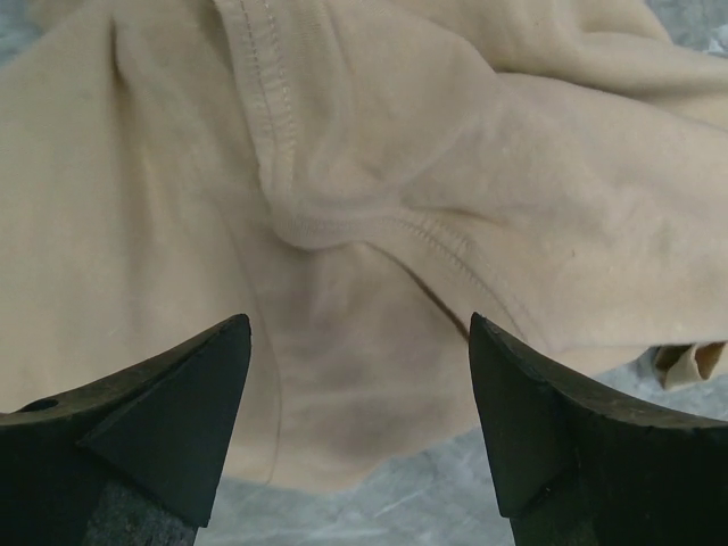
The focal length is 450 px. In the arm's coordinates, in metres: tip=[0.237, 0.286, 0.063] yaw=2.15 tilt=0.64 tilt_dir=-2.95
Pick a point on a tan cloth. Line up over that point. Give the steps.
Tan cloth: at (353, 173)
Going straight down, the gripper lands at: (340, 298)
Gap right in the image ≈ 0.000 m
Gap up in the image ≈ 0.049 m
Image right, in the arm's axes = (cos(yaw), sin(yaw)) = (cos(2.15), sin(2.15)) = (-0.547, 0.837)
Image up, in the arm's axes = (-sin(yaw), cos(yaw)) = (-0.837, -0.547)
Move = gap right × image right + gap up × image up = 0.000 × (-0.547, 0.837) + 0.049 × (-0.837, -0.547) = (-0.041, -0.027) m
New position = tip + move = (0.237, 0.286) + (-0.041, -0.027) = (0.196, 0.259) m
Distance to move = √((-0.041)² + (-0.027)²) = 0.049 m
Lined up already (within 0.02 m)? 0.049 ≥ 0.02, so no
